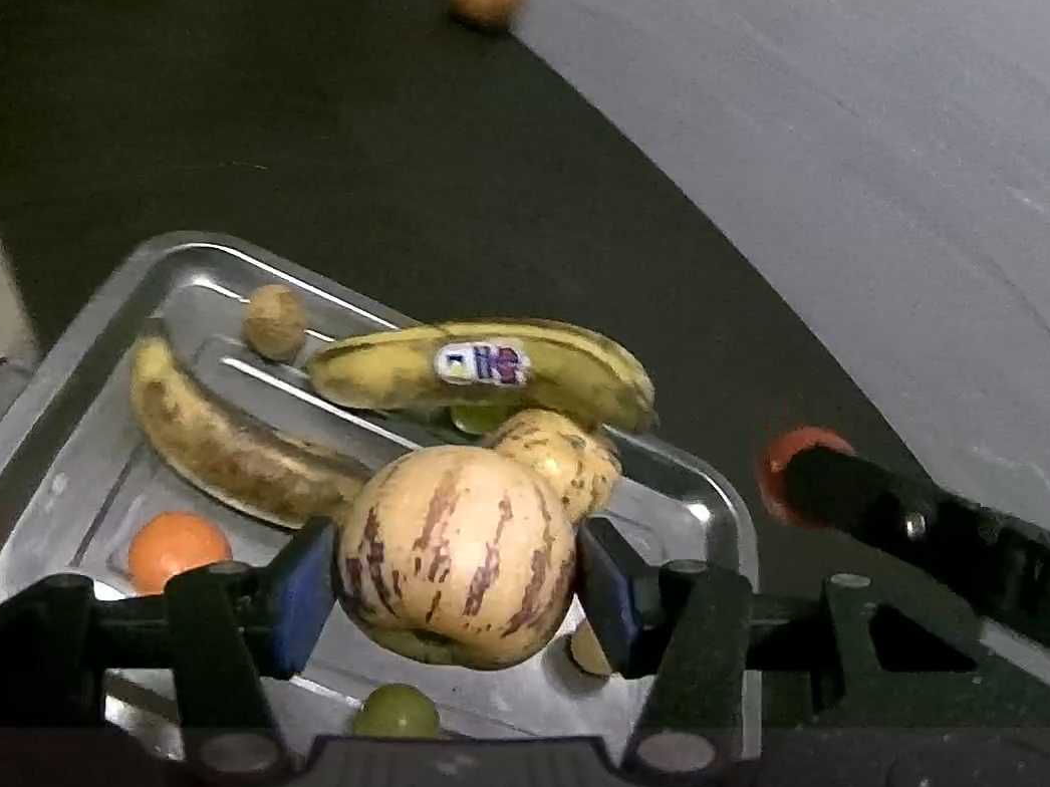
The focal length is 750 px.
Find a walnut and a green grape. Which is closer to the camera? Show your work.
Walnut: pixel (275, 318), depth ≈ 28.0 cm
Green grape: pixel (398, 710), depth ≈ 20.4 cm
Comparison: 20.4 < 28.0
Closer to the camera: green grape
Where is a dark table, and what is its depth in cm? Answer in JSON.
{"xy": [300, 142], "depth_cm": 39.7}
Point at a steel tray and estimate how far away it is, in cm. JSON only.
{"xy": [47, 463], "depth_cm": 22.5}
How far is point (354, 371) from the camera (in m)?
0.276
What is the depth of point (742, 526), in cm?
32.8
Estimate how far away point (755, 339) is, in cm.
46.6
